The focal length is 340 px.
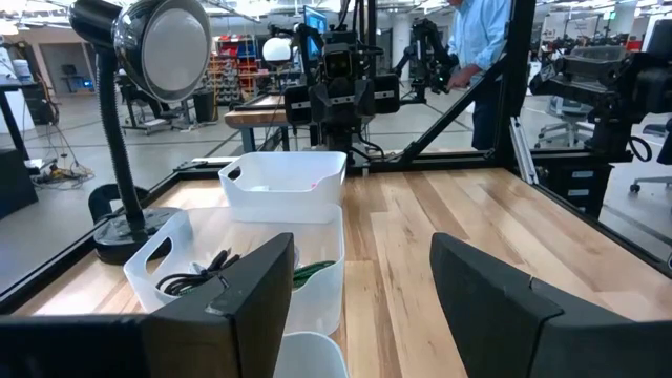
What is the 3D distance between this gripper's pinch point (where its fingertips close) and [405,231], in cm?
40.9

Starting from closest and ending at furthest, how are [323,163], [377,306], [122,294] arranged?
1. [377,306]
2. [122,294]
3. [323,163]

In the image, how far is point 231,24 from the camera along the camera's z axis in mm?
4619

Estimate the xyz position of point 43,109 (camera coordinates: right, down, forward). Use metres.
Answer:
(-3.686, -1.033, 4.210)

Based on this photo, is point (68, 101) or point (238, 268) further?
point (68, 101)

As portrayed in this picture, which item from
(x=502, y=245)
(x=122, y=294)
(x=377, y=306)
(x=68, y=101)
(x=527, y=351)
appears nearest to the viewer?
(x=527, y=351)

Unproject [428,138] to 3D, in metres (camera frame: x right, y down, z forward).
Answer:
(0.199, -0.119, 0.749)

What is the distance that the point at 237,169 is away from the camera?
2.058ft

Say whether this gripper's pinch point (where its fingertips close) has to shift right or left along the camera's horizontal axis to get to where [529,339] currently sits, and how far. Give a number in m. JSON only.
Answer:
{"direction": "right", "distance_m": 0.026}

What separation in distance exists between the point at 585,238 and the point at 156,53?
59.8 cm

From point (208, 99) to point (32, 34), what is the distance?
2.184 meters

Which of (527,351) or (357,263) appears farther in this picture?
(357,263)

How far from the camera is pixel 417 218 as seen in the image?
0.547 m

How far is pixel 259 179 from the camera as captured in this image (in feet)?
2.174

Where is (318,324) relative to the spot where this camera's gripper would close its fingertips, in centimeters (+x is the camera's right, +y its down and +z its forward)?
(-2.8, 10.3, 20.3)

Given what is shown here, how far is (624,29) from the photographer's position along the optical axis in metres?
3.543

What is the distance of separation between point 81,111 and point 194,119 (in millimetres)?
1552

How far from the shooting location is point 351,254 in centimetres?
45.7

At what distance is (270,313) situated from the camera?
0.257ft

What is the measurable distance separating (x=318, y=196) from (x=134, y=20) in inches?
12.32

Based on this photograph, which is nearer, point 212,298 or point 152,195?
point 212,298

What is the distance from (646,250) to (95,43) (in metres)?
0.736

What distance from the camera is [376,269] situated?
422 mm

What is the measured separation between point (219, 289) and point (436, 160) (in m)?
0.763

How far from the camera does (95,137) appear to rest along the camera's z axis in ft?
15.593

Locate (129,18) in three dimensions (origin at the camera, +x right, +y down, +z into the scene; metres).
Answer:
(-0.231, -0.193, 0.373)

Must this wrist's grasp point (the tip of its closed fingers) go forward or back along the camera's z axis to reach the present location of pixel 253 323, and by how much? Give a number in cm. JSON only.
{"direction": "back", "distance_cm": 4.3}
